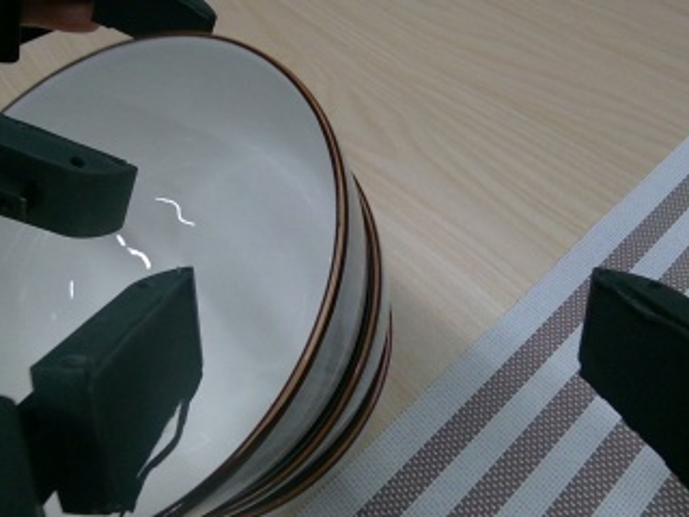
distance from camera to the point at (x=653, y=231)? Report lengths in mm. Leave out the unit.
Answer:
229
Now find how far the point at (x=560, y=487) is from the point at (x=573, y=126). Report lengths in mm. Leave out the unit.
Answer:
201
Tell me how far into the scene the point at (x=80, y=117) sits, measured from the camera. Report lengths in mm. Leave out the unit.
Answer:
142
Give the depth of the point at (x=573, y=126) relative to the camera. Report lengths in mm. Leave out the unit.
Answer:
274
